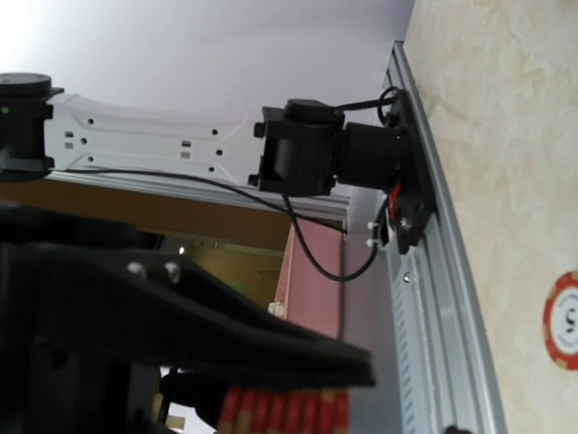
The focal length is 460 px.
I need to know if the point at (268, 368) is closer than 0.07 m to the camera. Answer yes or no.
no

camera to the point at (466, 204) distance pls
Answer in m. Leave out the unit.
0.302

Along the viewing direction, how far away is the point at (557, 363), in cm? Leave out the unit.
16.9

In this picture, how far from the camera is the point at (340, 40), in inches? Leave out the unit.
23.7

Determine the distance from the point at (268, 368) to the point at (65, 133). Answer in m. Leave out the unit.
0.352

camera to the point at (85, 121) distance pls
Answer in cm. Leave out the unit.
37.4

